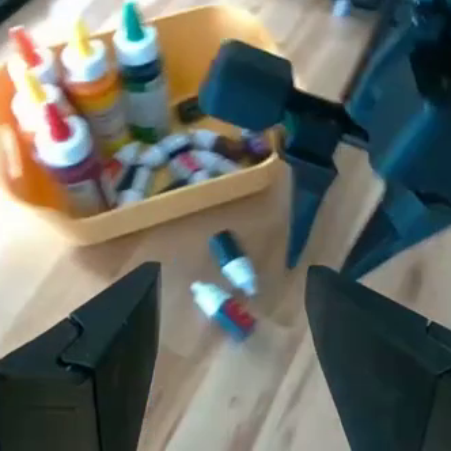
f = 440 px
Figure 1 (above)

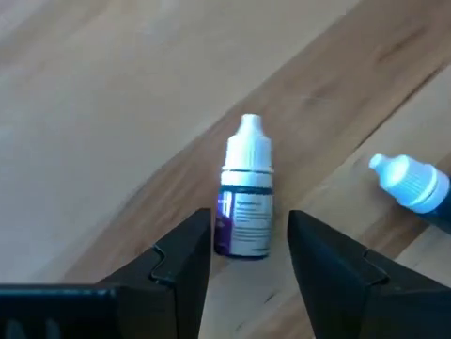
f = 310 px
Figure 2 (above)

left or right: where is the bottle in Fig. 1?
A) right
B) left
B
